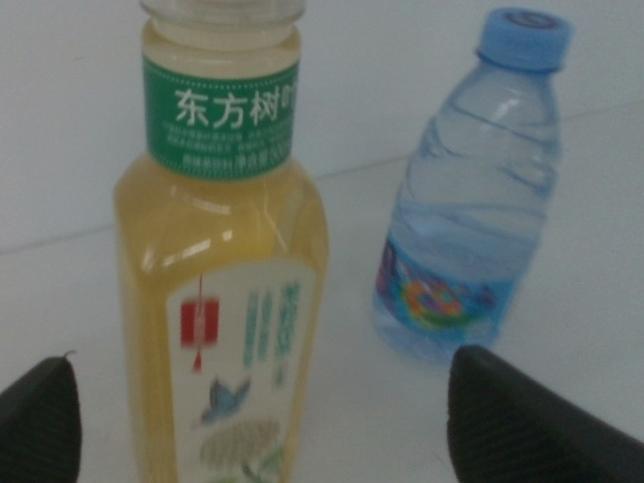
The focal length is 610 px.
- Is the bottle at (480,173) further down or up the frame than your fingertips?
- In the frame, the bottle at (480,173) appears further up.
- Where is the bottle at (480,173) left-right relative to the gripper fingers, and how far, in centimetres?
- 8.9 cm right to line up with the bottle at (480,173).
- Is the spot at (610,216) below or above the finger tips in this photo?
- In the photo, the spot at (610,216) is above the finger tips.
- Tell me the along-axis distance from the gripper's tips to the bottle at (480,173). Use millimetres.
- 129 mm in the pointing direction.
